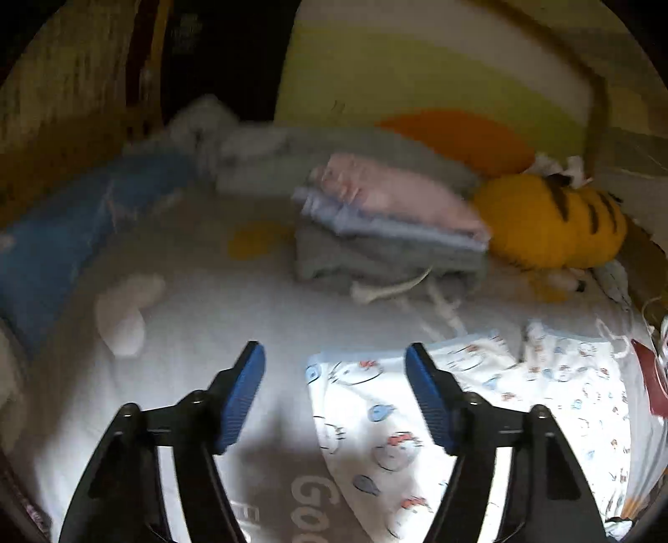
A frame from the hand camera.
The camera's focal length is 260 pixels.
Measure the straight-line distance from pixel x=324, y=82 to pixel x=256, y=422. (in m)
Just about 0.972m.
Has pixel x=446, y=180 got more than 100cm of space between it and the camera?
nope
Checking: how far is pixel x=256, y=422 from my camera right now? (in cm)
It's 18.5cm away.
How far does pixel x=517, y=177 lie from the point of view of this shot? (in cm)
It's roughly 42.1cm from the lens.
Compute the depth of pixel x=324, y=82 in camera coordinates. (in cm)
That's 71.3cm.
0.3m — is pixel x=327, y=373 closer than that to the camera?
yep
